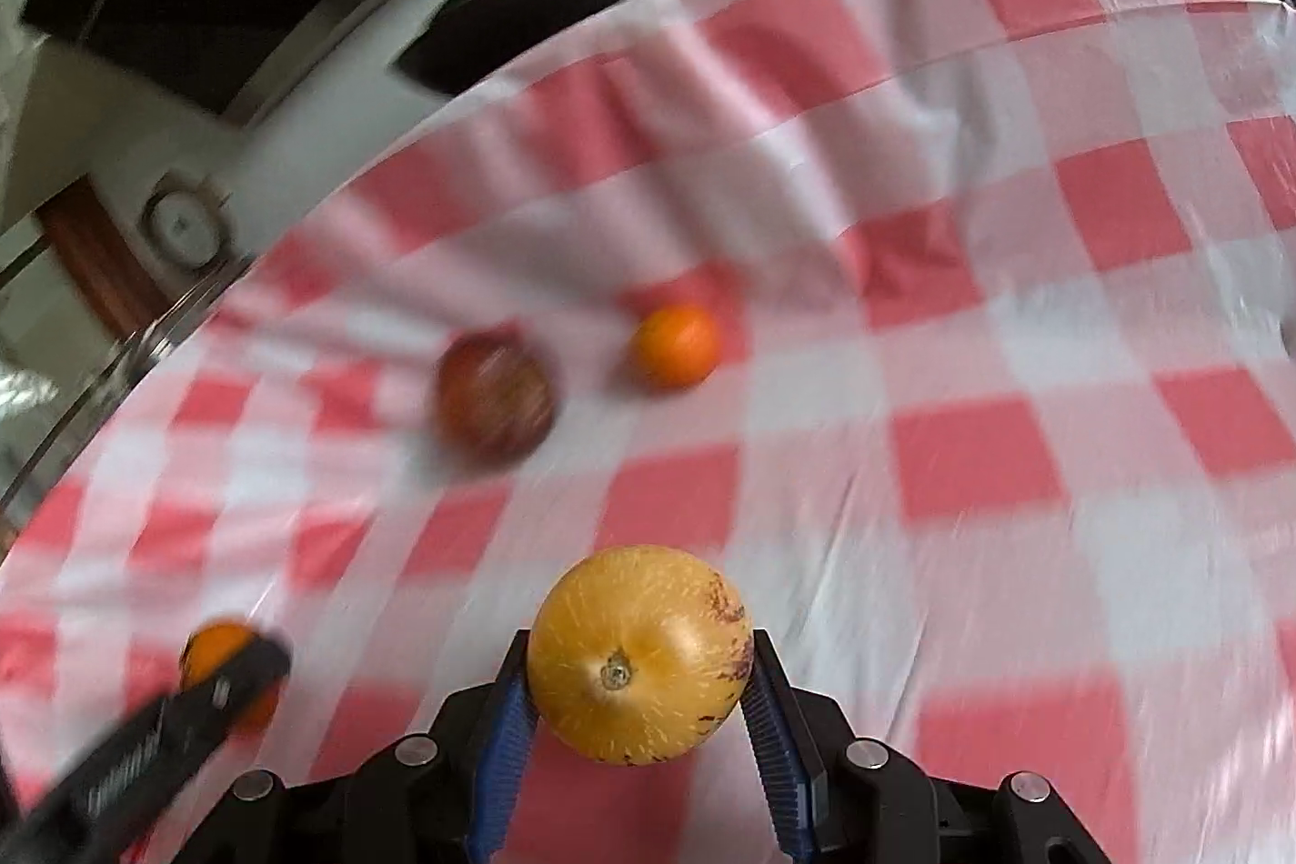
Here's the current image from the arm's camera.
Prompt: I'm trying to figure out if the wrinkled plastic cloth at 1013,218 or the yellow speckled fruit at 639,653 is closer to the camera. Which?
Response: the yellow speckled fruit

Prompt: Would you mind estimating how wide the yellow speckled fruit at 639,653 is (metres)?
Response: 0.040 metres

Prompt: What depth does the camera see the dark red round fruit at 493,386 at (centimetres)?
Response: 25.1 centimetres

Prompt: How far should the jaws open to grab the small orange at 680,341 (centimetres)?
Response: 4.1 centimetres

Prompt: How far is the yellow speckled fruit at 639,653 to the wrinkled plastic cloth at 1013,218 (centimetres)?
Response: 23.5 centimetres

